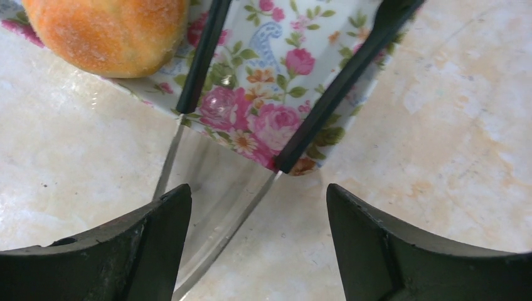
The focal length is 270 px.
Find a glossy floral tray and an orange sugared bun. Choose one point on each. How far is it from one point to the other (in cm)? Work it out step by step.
Glossy floral tray: at (288, 42), depth: about 14.2 cm
Orange sugared bun: at (117, 37), depth: about 10.4 cm
Difference in the image plane: about 7.1 cm
Depth difference = 14.2 - 10.4 = 3.8 cm
Distance = sqrt(difference in the image plane^2 + depth difference^2) = sqrt(7.1^2 + 3.8^2) = 8.1 cm
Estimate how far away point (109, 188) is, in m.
0.15
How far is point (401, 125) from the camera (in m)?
0.16
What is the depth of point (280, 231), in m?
0.16
